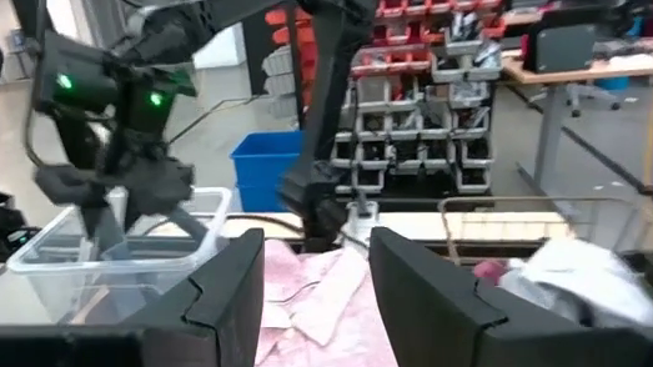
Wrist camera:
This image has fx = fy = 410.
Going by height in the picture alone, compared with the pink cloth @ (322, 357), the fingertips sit higher.
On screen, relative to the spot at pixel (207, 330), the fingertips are higher.
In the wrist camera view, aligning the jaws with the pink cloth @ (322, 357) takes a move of 36 mm to the right and 257 mm down.
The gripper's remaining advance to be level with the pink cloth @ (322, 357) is 218 mm.
